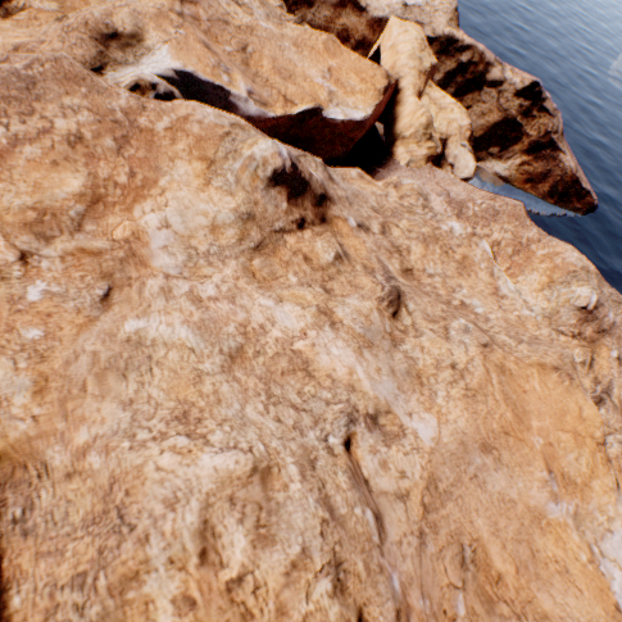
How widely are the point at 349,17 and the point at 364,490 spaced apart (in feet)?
171

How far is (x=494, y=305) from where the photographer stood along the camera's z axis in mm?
24544

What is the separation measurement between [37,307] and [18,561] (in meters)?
8.21

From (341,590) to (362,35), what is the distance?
54.6 metres

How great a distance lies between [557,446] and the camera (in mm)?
18851

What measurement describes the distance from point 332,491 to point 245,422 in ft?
11.4

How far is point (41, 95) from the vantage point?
1783cm

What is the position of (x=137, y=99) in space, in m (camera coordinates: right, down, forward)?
(-8.81, -10.61, 20.73)

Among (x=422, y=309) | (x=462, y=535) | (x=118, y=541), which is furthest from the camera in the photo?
(x=422, y=309)

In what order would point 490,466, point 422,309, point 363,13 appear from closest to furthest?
1. point 490,466
2. point 422,309
3. point 363,13

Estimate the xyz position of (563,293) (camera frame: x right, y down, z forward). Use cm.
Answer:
(1953, -125, 3410)

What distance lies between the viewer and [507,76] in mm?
54254

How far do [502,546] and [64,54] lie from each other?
94.3 ft

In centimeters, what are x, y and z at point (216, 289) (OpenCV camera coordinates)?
(-417, -91, 1758)

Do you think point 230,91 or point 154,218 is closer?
point 154,218

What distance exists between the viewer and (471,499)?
16154 mm

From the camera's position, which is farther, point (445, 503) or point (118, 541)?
point (445, 503)

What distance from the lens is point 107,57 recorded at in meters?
22.3

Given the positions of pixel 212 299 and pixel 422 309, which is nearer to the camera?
pixel 212 299

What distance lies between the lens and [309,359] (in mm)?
16413

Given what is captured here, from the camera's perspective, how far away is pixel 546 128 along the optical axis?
2243 inches

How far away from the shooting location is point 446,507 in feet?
51.0

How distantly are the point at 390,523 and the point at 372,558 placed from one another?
1715 millimetres
